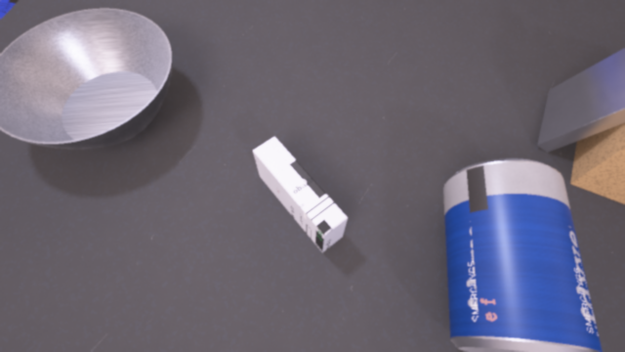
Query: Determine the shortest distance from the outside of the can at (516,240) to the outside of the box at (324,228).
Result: Around 7cm
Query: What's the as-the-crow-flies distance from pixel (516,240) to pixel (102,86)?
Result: Around 36cm
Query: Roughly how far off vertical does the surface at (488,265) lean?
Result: Around 47 deg
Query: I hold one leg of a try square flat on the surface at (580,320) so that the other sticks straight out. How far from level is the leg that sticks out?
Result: Around 68 deg
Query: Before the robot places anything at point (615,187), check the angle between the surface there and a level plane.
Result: Around 90 deg
